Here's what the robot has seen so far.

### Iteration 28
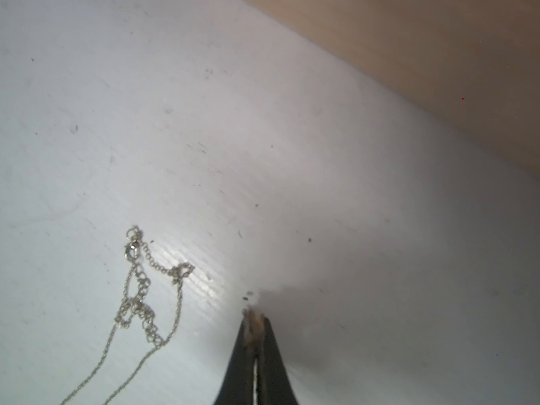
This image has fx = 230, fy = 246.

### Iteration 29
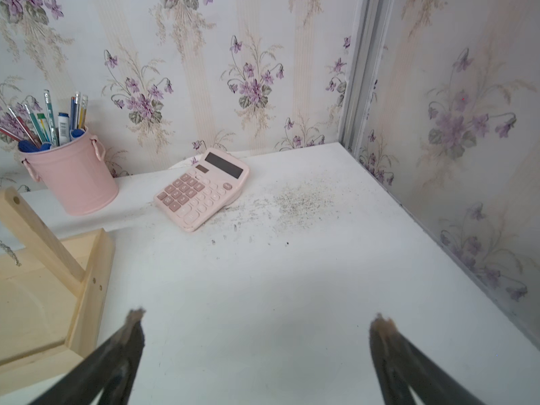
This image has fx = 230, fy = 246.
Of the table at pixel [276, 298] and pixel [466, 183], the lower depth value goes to the table at pixel [276, 298].
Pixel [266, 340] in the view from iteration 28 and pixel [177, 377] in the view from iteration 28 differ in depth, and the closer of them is pixel [266, 340] in the view from iteration 28.
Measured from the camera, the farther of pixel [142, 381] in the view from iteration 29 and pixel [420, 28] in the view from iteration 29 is pixel [420, 28] in the view from iteration 29.
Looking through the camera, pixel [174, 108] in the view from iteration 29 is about 43.8 cm away.
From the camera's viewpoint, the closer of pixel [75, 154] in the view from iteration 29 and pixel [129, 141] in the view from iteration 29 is pixel [75, 154] in the view from iteration 29.
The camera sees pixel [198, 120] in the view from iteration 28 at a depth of 9.0 cm.
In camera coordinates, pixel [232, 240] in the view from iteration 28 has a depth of 9.5 cm.
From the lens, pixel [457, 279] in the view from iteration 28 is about 9.2 cm away.
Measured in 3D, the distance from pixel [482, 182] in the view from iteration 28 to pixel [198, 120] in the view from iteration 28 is 10.8 cm.
